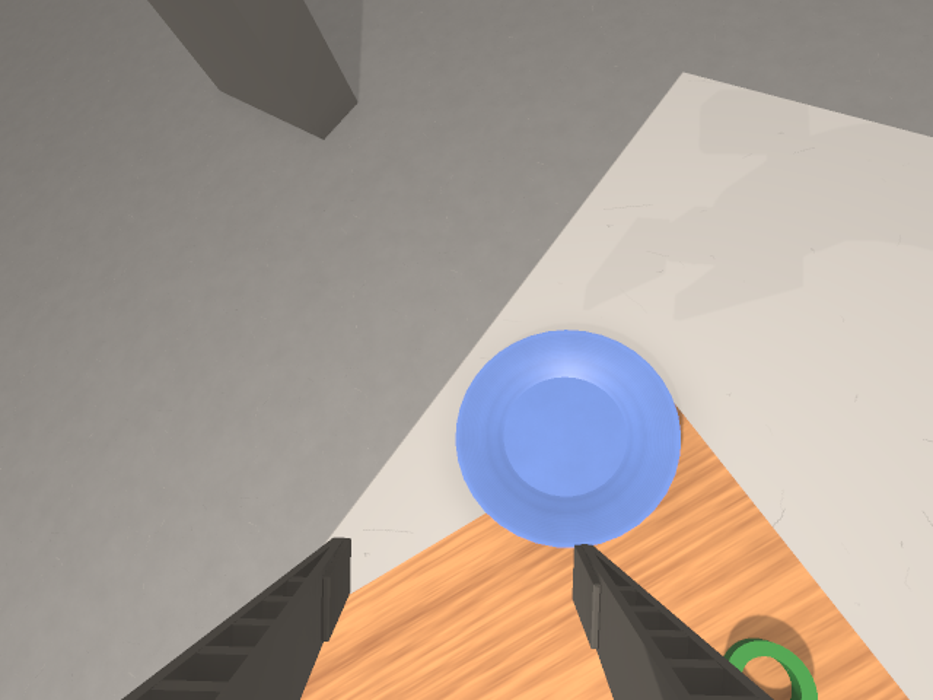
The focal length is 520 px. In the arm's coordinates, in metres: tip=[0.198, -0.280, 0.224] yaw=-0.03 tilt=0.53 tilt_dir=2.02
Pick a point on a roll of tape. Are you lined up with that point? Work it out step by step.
Roll of tape: pixel (782, 655)
Spot straight below the gripper: (554, 578)
Offset right in the image ≈ 0.137 m
Offset up in the image ≈ -0.040 m
Image right, in the arm's axes = (cos(yaw), sin(yaw)) = (cos(-0.03), sin(-0.03)) = (1.000, -0.030)
Image up, in the arm's axes = (-sin(yaw), cos(yaw)) = (0.030, 1.000)
Move = offset right * image right + offset up * image up = 0.137 * (1.000, -0.030) + (-0.040) * (0.030, 1.000) = (0.136, -0.044) m
New position = tip + move = (0.198, -0.280) + (0.136, -0.044) = (0.334, -0.324) m
Length of the move = sqrt(0.136^2 + (-0.044)^2) = 0.143 m
Lined up (within 0.02 m)? 0.143 >= 0.02, so no
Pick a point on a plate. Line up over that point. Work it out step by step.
Plate: pixel (567, 438)
Spot straight below the gripper: (554, 578)
Offset right in the image ≈ 0.016 m
Offset up in the image ≈ 0.103 m
Image right, in the arm's axes = (cos(yaw), sin(yaw)) = (cos(-0.03), sin(-0.03)) = (1.000, -0.030)
Image up, in the arm's axes = (-sin(yaw), cos(yaw)) = (0.030, 1.000)
Move = offset right * image right + offset up * image up = 0.016 * (1.000, -0.030) + 0.103 * (0.030, 1.000) = (0.019, 0.103) m
New position = tip + move = (0.198, -0.280) + (0.019, 0.103) = (0.217, -0.177) m
Length of the move = sqrt(0.019^2 + 0.103^2) = 0.105 m
Lined up already (within 0.02 m)? 0.105 >= 0.02, so no
